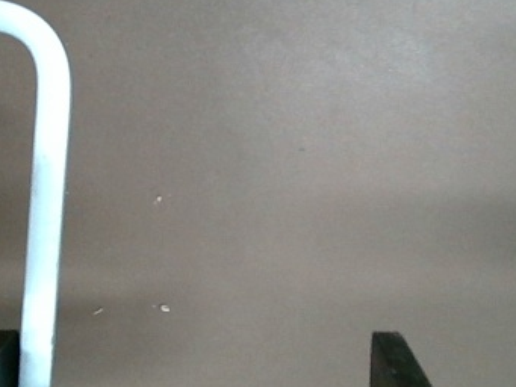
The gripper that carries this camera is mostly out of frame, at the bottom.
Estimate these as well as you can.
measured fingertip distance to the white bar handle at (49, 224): 67 millimeters
